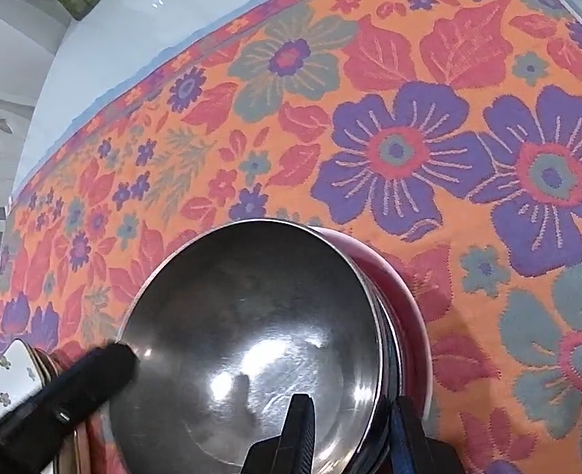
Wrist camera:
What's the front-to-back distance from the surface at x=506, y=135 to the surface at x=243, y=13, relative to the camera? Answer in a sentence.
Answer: Behind the surface at x=506, y=135, at a greater camera distance, sits the surface at x=243, y=13, by 191 mm.
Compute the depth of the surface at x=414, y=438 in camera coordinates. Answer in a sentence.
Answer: From the viewpoint of this photo, the surface at x=414, y=438 is 86 mm away.
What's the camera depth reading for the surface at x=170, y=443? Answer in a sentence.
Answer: Measured from the camera, the surface at x=170, y=443 is 150 mm away.
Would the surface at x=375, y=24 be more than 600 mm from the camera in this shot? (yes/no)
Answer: no
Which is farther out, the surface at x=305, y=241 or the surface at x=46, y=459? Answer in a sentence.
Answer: Between the surface at x=46, y=459 and the surface at x=305, y=241, the one that lies farther from the camera is the surface at x=305, y=241.
